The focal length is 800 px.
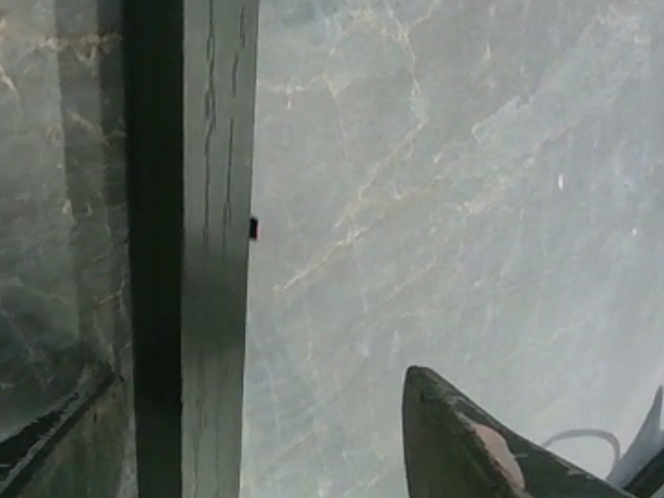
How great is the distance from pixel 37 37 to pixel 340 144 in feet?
0.241

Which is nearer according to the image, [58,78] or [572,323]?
[58,78]

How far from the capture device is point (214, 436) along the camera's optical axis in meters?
0.163

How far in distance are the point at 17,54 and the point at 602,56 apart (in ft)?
0.610

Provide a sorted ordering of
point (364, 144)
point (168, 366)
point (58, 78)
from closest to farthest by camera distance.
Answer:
1. point (58, 78)
2. point (168, 366)
3. point (364, 144)

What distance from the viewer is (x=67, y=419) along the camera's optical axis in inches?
4.34

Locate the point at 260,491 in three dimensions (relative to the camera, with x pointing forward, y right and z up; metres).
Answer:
(0.195, -0.018, -0.060)

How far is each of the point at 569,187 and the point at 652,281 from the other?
12.1cm

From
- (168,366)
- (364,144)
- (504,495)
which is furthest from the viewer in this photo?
(364,144)

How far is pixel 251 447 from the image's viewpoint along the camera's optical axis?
18.6 cm

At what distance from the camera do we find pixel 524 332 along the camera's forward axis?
10.98 inches

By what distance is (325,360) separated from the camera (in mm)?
196

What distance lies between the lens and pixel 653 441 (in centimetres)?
46.7

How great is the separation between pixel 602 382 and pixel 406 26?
0.780 ft

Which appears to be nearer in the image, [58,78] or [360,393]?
[58,78]

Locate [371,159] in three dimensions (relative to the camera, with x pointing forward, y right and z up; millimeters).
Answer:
(182, 8, 20)

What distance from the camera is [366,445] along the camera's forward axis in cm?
22.6

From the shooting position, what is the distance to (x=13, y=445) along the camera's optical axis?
99 millimetres

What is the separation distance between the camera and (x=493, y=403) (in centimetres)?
28.1

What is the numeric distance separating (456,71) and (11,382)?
0.123 meters

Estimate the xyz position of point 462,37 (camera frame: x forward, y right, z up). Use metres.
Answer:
(0.191, 0.030, 0.049)

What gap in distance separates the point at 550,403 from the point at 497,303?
8.8cm

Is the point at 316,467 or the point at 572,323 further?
the point at 572,323
